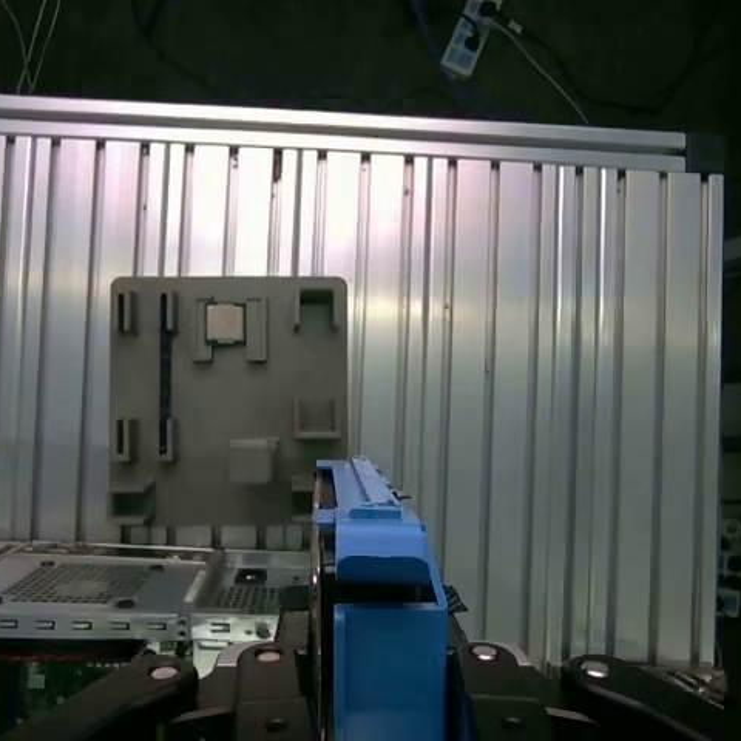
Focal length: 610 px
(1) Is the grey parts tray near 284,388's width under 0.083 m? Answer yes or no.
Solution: No.
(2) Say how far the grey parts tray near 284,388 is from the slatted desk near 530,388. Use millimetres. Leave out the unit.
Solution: 222
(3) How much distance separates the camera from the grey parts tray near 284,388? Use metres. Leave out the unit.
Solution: 0.536
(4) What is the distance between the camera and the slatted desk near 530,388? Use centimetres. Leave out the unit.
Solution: 55.5
